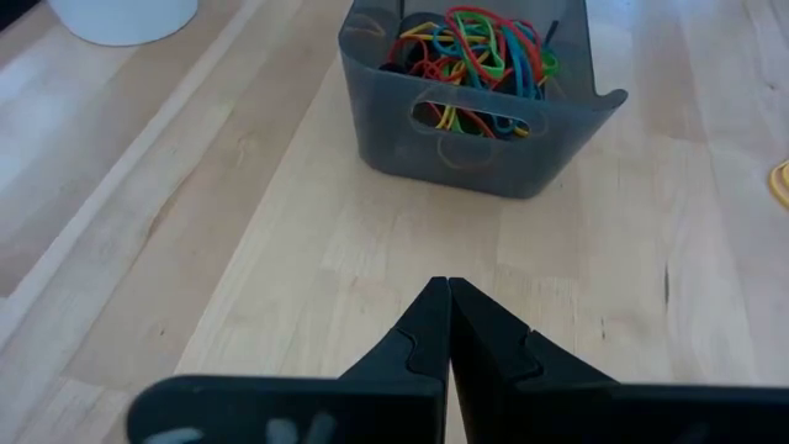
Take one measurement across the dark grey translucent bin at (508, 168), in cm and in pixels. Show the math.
Actual size ≈ 13.0 cm
Edges: (350, 99), (625, 99)
Size in the image = 625 - 350 = 275 px
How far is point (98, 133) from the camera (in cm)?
25.0
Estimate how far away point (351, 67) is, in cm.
18.3
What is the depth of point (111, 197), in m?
0.227
